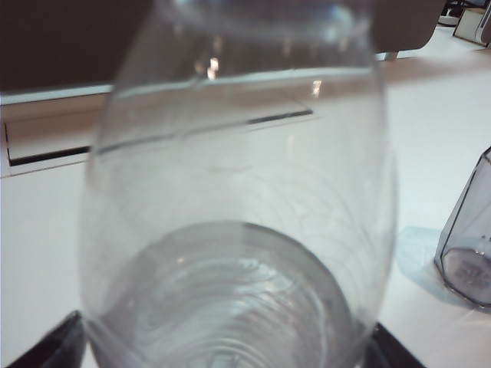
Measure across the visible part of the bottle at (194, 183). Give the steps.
Physical size ≈ 30.7 cm
Endpoints: (85, 183), (396, 183)
Size in the image = 396 - 85 = 311 px
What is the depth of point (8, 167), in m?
0.327
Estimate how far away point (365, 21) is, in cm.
61.9
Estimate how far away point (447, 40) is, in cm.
93.8
